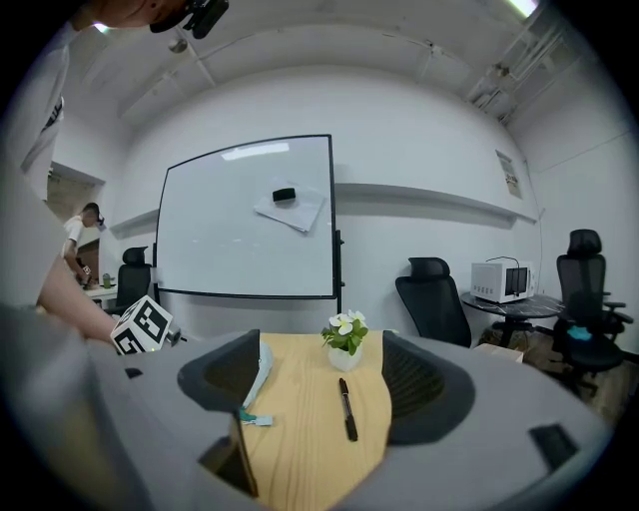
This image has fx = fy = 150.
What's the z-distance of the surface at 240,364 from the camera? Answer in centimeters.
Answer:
Approx. 6.2 centimetres.
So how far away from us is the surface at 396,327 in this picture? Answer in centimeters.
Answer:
Approx. 98.1 centimetres.
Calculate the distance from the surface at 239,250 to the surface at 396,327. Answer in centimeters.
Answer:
Approx. 115.6 centimetres.
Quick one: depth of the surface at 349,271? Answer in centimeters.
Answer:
Approx. 99.3 centimetres.
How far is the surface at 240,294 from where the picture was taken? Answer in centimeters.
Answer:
Approx. 71.0 centimetres.
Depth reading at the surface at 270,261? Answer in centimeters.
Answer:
Approx. 70.7 centimetres.
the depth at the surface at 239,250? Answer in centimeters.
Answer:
Approx. 70.8 centimetres.
